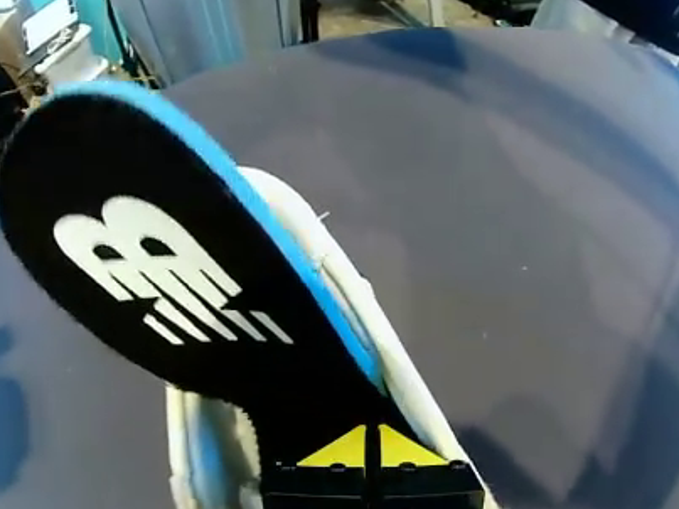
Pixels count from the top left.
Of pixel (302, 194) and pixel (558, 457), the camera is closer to pixel (558, 457).
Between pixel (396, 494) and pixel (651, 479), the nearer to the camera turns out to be pixel (396, 494).
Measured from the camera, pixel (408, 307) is 19.5 centimetres away.
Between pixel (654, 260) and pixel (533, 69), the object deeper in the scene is pixel (533, 69).
